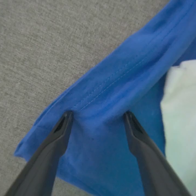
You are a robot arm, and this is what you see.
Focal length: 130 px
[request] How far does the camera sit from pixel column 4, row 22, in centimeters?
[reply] 8.8
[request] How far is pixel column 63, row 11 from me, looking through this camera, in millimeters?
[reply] 91
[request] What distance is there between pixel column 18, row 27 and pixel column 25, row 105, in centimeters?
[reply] 5.4
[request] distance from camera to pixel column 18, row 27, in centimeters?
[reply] 8.9
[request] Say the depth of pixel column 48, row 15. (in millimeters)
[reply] 90
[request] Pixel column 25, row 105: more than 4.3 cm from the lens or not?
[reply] yes
